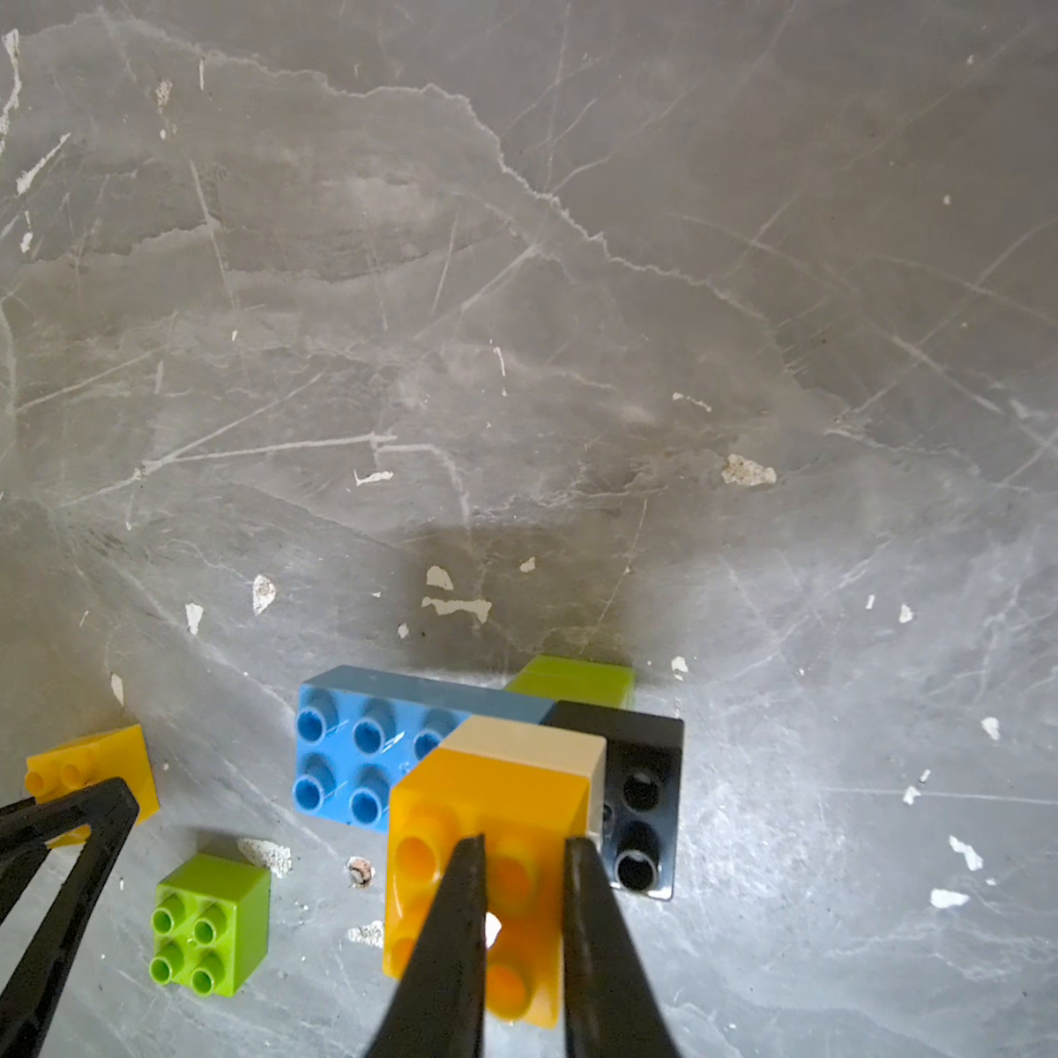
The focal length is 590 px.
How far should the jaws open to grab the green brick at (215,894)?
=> 36 mm
